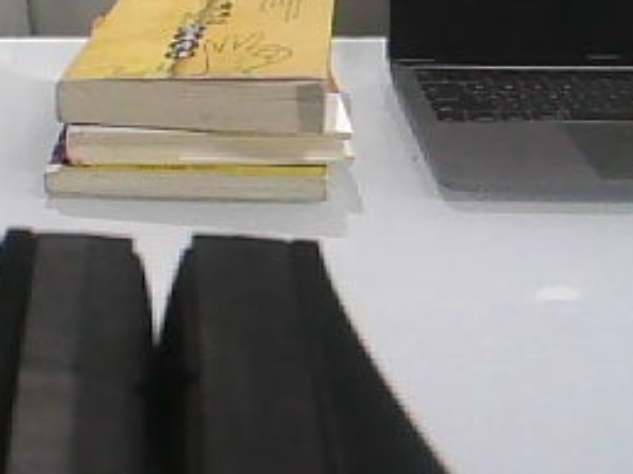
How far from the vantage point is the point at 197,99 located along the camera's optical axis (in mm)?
636

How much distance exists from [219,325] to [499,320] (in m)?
0.461

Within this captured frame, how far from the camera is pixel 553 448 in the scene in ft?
1.551

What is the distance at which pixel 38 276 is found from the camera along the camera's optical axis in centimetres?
10.8

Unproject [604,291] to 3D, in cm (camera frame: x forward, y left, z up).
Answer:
(58.3, -13.0, -2.2)

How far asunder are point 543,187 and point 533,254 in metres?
0.066

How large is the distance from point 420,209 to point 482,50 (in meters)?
0.234

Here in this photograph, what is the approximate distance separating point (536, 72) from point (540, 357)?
351 millimetres

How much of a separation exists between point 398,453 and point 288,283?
2.3 cm

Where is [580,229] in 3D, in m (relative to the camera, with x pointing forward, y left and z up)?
(0.641, -0.132, 0.006)

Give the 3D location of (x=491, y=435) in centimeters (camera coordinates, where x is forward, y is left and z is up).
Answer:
(47.7, -6.3, -7.2)

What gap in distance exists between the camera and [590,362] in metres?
0.528

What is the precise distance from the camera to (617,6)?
84.9 cm

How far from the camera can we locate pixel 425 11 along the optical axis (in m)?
0.838

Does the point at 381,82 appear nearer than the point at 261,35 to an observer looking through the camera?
No

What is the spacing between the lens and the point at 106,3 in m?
1.169

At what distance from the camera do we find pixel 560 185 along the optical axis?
669mm

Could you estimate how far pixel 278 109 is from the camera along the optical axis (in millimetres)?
635

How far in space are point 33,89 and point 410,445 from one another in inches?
29.51
